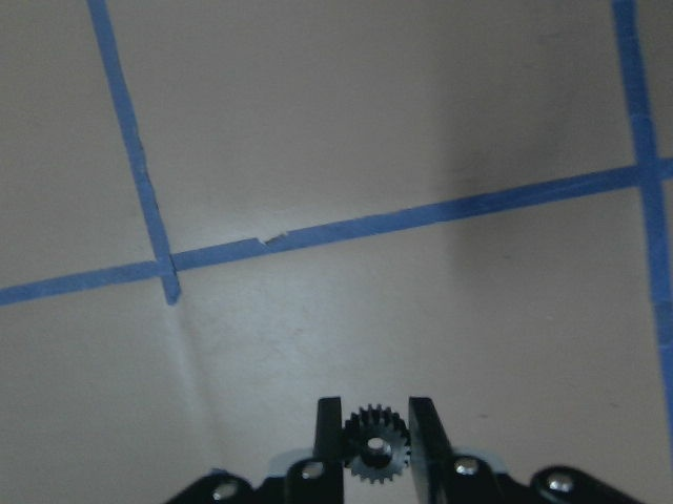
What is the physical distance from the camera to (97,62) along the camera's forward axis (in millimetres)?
253

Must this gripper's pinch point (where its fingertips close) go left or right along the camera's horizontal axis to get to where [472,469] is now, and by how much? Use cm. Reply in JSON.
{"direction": "right", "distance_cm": 1.8}

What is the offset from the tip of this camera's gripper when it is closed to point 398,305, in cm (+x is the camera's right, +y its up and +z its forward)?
(1.9, 3.0, 9.4)

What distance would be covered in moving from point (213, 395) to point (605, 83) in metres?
0.256

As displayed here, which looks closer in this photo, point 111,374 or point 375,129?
point 375,129

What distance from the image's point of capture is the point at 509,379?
254 mm

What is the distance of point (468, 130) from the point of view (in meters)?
0.235

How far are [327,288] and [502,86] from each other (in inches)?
5.13

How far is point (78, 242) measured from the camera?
273 millimetres

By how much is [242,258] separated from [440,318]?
109 millimetres

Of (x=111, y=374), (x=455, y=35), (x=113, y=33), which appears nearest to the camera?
(x=455, y=35)

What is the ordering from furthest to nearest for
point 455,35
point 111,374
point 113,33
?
point 111,374 > point 113,33 > point 455,35

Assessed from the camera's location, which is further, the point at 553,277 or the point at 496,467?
the point at 496,467

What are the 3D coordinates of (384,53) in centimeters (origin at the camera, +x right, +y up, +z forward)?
(2.2, 9.5, 23.3)

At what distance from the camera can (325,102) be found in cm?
24.1

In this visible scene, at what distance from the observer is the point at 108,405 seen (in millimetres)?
289

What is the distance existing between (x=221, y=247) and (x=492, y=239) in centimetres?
14.0

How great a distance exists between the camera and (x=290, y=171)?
25.0cm

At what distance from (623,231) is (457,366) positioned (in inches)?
4.10

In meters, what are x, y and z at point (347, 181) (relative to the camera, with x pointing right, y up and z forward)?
(0.004, 0.036, 0.247)

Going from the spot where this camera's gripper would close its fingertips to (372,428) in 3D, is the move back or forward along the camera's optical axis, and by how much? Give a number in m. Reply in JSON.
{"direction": "back", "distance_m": 0.024}

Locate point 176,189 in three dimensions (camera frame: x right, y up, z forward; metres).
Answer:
(-0.086, 0.033, 0.259)

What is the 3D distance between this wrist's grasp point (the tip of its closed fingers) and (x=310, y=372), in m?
0.112

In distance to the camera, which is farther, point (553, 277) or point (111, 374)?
point (111, 374)

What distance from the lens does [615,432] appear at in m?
0.251

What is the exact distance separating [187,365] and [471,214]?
0.176 meters

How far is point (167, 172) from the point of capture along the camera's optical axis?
0.848ft
